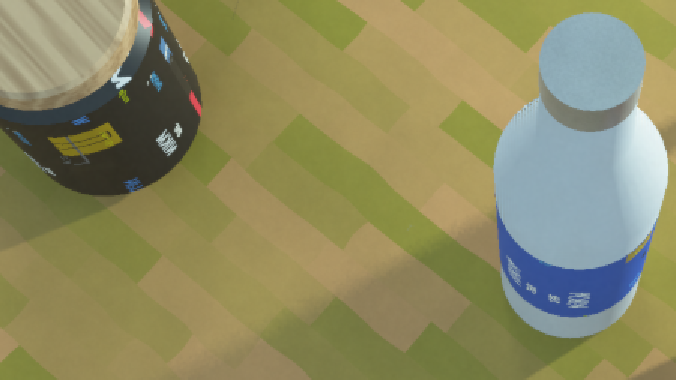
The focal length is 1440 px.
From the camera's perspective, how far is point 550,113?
0.417 meters

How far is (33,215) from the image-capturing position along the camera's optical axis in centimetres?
66.0

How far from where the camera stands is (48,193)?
0.663 metres

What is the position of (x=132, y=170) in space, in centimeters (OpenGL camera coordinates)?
(-8.8, 0.8, -63.0)

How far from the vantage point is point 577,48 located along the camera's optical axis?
40.5 cm

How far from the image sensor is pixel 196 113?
0.650 m

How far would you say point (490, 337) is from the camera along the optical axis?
2.023 ft

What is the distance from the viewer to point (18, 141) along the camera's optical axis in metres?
0.603

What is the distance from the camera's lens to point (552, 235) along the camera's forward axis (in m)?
0.479

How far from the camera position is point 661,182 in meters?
0.480
